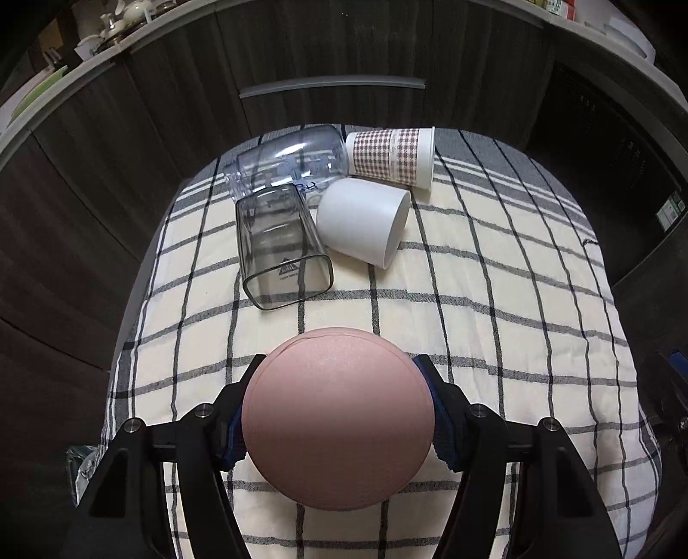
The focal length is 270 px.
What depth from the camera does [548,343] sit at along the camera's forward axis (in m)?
0.190

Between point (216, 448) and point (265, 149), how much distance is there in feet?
0.843

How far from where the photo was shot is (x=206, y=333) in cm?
21.5

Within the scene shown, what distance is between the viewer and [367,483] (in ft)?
0.214

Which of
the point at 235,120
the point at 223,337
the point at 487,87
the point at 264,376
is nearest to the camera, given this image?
the point at 264,376

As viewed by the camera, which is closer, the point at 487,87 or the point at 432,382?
the point at 432,382

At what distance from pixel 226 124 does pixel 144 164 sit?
0.352 m

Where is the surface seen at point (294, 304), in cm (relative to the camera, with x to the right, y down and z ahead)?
(-4.0, 1.1, 22.5)

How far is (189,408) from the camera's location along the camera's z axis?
0.184 meters

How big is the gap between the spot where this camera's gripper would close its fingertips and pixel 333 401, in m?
0.057

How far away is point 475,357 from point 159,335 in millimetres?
293

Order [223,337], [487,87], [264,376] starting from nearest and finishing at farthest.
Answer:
[264,376], [223,337], [487,87]

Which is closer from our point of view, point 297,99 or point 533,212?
point 533,212

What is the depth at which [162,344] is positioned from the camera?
0.695ft

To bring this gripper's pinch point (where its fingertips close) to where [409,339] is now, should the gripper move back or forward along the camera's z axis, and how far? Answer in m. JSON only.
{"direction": "forward", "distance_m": 0.075}

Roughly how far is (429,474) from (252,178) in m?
0.297

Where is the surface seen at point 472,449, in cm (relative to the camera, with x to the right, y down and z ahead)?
(3.9, 4.6, 6.1)

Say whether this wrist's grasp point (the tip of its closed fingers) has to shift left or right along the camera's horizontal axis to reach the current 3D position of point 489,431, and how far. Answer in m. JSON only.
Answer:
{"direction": "right", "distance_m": 0.045}

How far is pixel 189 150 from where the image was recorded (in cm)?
83.8

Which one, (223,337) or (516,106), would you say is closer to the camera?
(223,337)

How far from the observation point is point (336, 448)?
6.9 cm

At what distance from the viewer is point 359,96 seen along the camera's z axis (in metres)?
0.674

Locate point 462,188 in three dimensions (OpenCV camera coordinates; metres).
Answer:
(0.147, -0.124, 0.279)

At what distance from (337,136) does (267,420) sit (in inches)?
10.26

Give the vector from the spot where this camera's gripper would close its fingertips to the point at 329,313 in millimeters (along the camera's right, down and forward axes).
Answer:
(-9, -17, 90)

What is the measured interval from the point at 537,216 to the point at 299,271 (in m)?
0.298

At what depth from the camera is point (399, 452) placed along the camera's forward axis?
0.068 meters
